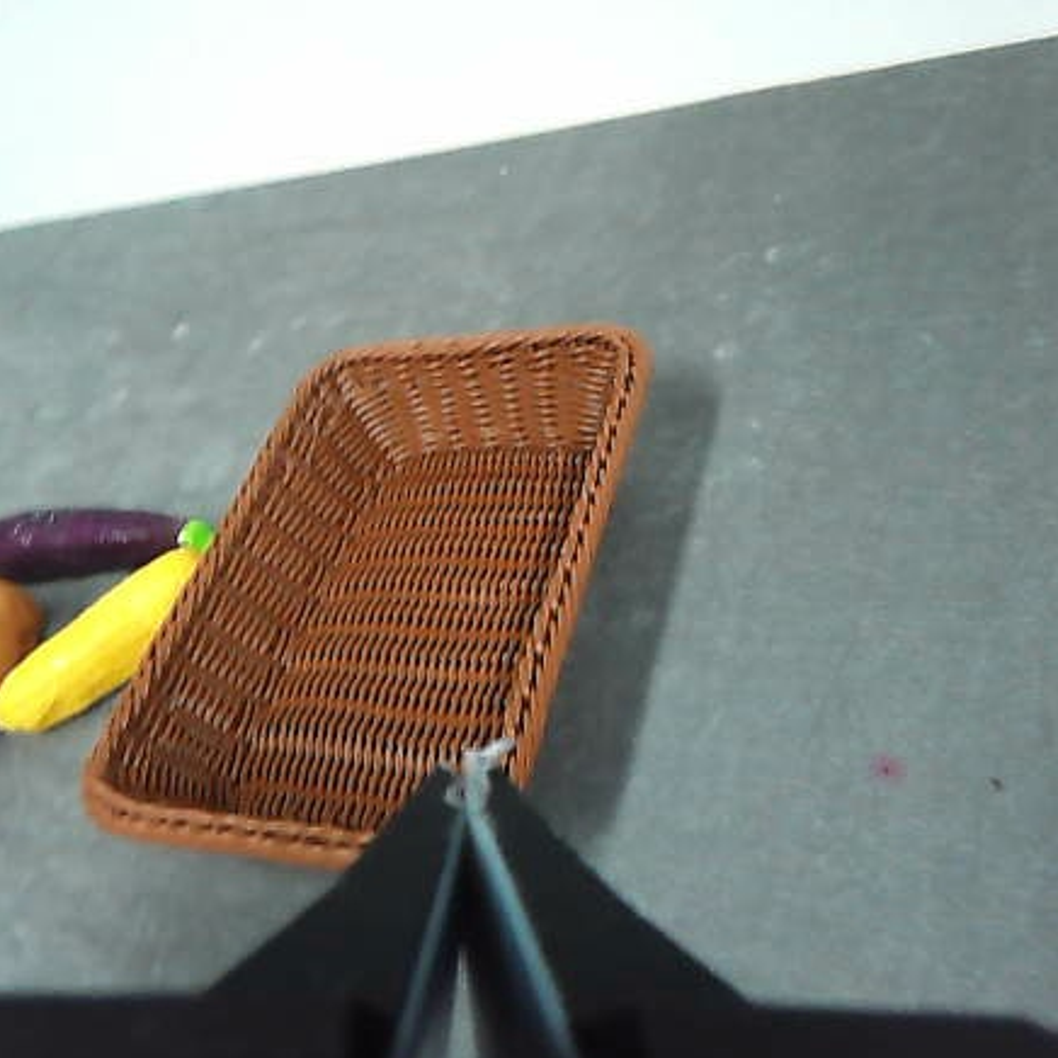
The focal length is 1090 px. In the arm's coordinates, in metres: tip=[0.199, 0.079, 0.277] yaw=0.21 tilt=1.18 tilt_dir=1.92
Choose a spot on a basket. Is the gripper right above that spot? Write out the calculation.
Basket: pixel (391, 595)
Going straight down, the gripper lands: below the picture
Offset right in the picture: about -0.123 m
Offset up in the picture: about 0.296 m
Picture right, in the arm's axes = (cos(yaw), sin(yaw)) = (cos(0.21), sin(0.21)) = (0.978, 0.208)
Picture up, in the arm's axes = (-sin(yaw), cos(yaw)) = (-0.208, 0.978)
Move = offset right * picture right + offset up * picture up = -0.123 * (0.978, 0.208) + 0.296 * (-0.208, 0.978) = (-0.182, 0.264) m
New position = tip + move = (0.199, 0.079) + (-0.182, 0.264) = (0.017, 0.343) m
Length of the move = sqrt((-0.182)^2 + 0.264^2) = 0.321 m
Lined up (within 0.02 m)? 0.321 >= 0.02, so no
